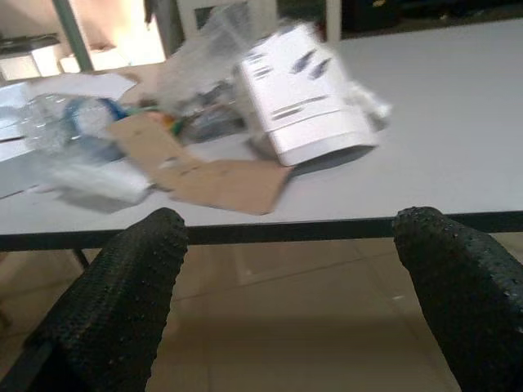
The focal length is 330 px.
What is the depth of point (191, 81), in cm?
33.7
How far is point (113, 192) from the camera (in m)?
0.246
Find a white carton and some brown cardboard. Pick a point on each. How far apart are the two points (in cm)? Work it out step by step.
White carton: pixel (297, 105), depth ≈ 26.1 cm
Brown cardboard: pixel (240, 185), depth ≈ 24.5 cm
Offset in the image plane ≈ 7.6 cm
Depth offset = 26.1 - 24.5 = 1.6 cm
Straight-line distance = √(offset in the image plane² + depth offset²) = √(7.6² + 1.6²) = 7.8 cm
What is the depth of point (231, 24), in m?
0.309
